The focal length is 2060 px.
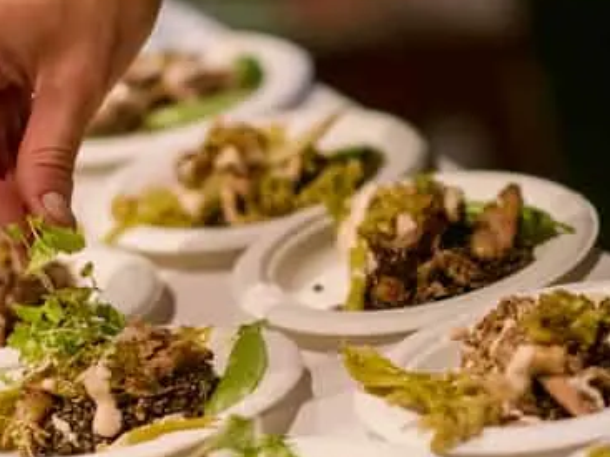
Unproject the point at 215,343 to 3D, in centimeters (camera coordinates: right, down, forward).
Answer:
(-10, 13, 233)

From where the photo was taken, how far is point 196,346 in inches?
89.3

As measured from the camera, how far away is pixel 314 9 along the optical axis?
656 centimetres

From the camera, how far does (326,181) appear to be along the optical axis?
2715mm

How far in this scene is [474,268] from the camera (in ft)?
7.86

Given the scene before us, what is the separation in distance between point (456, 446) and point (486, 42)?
426cm

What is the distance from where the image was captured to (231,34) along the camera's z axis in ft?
11.4

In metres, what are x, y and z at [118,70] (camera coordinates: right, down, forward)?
(-0.22, -0.19, 2.47)

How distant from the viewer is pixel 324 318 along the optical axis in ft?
7.75

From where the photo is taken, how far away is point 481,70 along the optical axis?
6.17m

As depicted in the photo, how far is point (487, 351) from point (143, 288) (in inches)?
22.3

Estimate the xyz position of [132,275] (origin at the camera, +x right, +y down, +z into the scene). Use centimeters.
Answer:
(-22, 6, 259)

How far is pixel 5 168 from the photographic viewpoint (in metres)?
2.49

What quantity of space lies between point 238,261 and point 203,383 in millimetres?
371

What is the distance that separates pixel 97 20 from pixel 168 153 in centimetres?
56

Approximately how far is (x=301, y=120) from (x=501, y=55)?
128 inches

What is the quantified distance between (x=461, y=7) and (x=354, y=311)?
4153 millimetres

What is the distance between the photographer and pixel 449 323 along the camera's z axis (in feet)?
7.48
